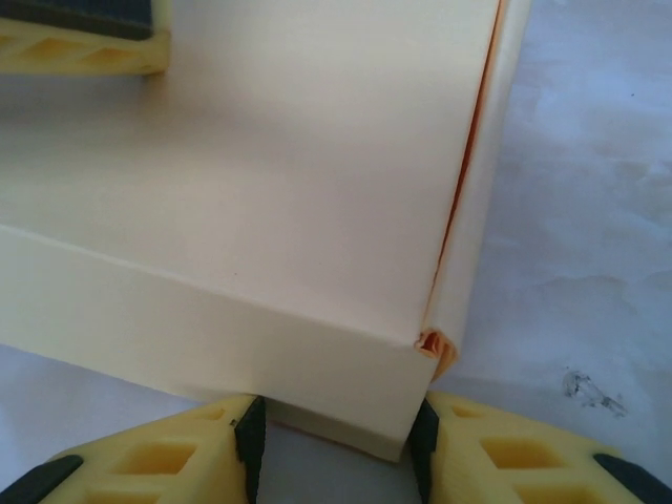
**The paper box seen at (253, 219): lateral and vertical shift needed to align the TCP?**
1.6 cm to the left and 4.4 cm up

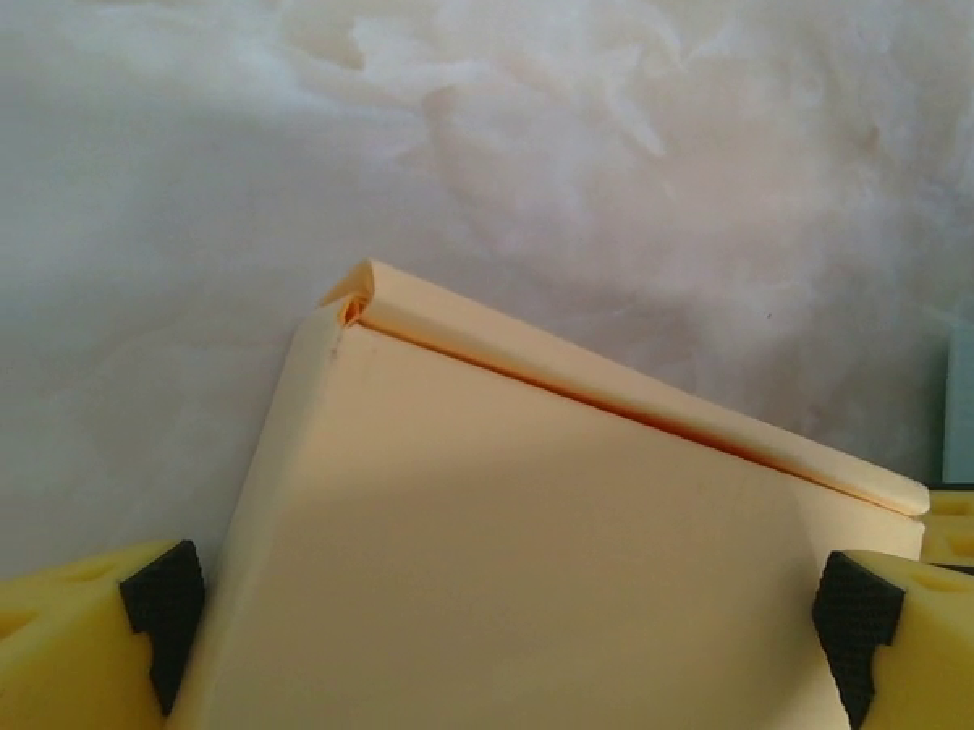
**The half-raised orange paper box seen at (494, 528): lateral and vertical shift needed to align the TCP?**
0.2 cm to the left and 2.2 cm up

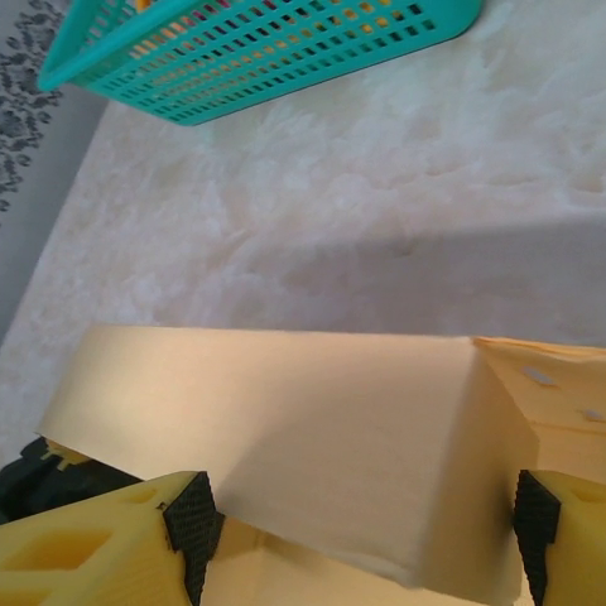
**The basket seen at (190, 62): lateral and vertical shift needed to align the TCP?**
11.0 cm to the left and 7.7 cm up

